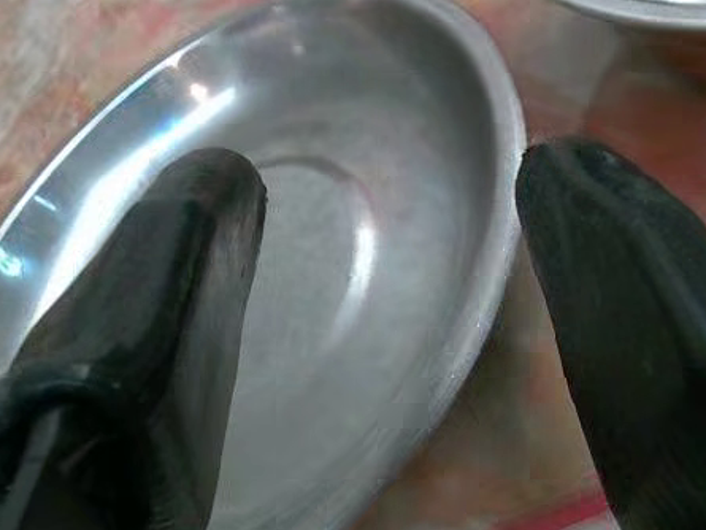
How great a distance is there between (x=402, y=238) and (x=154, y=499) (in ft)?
0.368

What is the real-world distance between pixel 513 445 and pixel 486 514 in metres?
0.014

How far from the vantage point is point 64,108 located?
347 mm

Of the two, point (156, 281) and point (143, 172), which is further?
point (143, 172)

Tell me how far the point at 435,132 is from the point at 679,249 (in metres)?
0.112

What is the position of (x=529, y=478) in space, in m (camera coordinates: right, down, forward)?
(0.032, 0.039, 0.116)

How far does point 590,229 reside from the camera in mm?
72

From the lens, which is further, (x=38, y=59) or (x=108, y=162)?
(x=38, y=59)

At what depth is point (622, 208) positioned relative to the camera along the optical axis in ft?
0.223

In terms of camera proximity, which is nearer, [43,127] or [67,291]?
[67,291]

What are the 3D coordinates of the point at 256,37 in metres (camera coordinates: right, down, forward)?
(-0.033, -0.077, 0.213)

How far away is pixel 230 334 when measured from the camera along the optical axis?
0.080 metres

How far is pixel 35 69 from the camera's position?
0.418 m

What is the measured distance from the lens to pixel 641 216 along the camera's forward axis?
0.066 metres

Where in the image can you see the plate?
(267,314)

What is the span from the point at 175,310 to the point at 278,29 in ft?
0.552

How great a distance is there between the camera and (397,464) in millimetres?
110

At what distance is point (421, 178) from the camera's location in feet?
0.558
